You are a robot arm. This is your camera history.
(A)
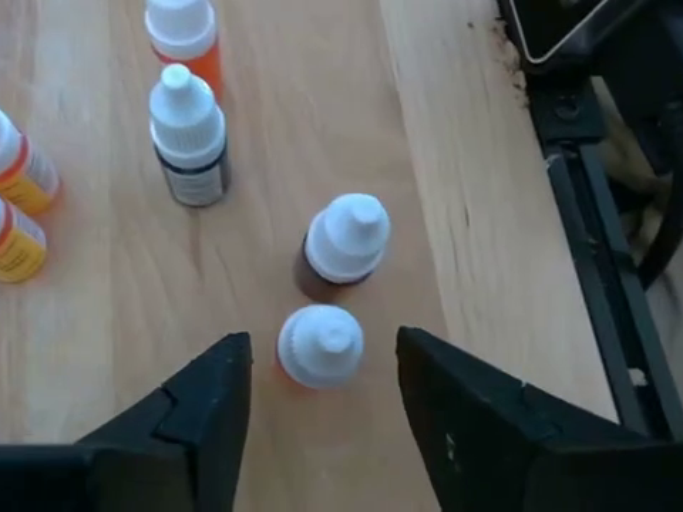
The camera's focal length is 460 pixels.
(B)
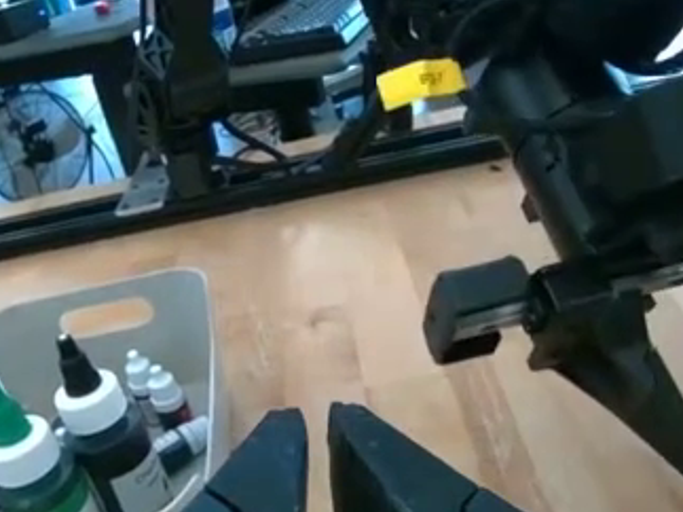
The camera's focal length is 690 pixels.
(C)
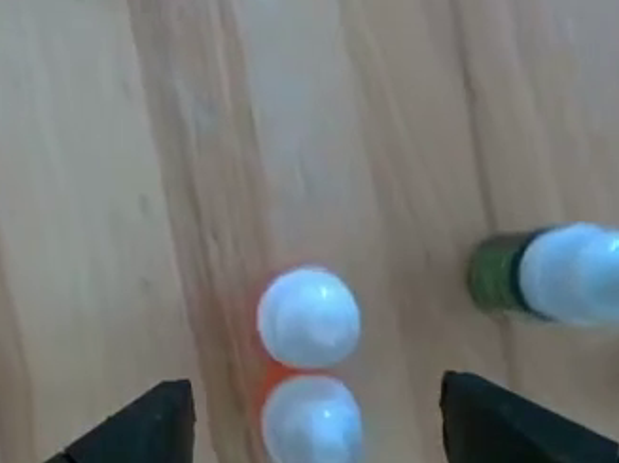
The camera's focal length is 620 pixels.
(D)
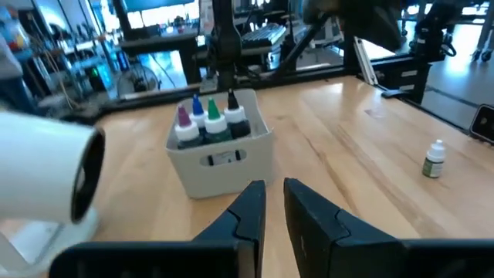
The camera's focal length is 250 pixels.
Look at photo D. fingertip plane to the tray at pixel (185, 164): 7.1 in
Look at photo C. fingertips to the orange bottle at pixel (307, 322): left by 0.1 in; up by 0.7 in; back by 0.3 in
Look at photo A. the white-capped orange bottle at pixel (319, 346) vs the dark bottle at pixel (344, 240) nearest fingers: the white-capped orange bottle
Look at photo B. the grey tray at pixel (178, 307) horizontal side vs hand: left
